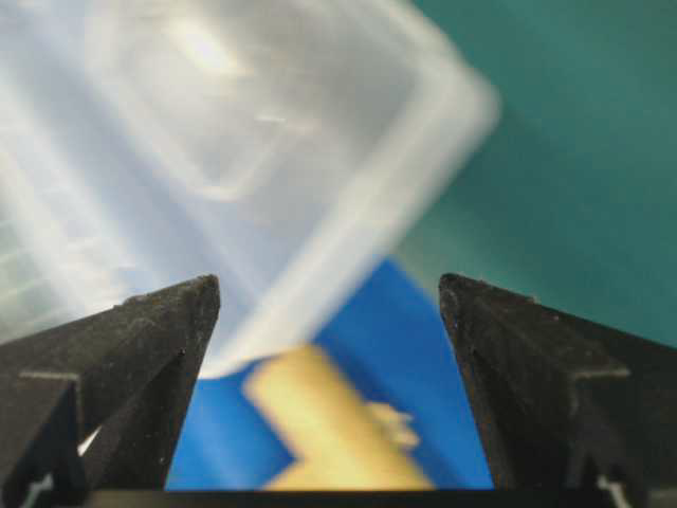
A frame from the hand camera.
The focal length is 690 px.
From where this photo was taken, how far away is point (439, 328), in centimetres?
About 39.4 centimetres from the camera.
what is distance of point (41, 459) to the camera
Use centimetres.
Close to 8.1 centimetres.
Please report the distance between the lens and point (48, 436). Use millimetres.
Around 82 millimetres.
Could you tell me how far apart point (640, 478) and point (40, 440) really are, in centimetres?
Best guess: 6.9 centimetres.
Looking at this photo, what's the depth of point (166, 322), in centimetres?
Close to 12.1 centimetres.
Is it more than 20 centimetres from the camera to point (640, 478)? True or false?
false
